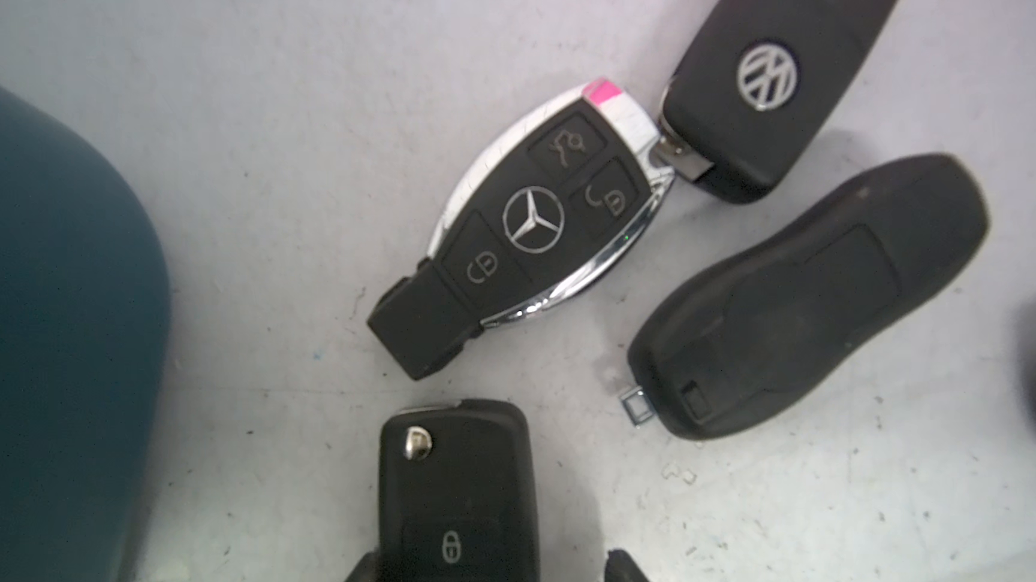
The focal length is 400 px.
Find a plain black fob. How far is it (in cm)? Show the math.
Position in the image: (799, 302)
Edge pixels: (766, 239), (842, 361)
Apparent size = sqrt((842 - 766)^2 + (361 - 239)^2) = 144 px
Actual size: about 2.8 cm
Depth = focal length * actual size / apparent size = 400 * 2.8 / 144 = 7.8 cm
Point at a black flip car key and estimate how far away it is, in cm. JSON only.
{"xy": [459, 538], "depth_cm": 8.3}
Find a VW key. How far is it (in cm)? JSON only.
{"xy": [767, 86], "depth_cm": 8.2}
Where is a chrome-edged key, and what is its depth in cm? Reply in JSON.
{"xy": [544, 228], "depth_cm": 8.2}
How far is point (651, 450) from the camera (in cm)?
9.9
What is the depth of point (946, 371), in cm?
10.2
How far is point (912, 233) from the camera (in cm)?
8.1
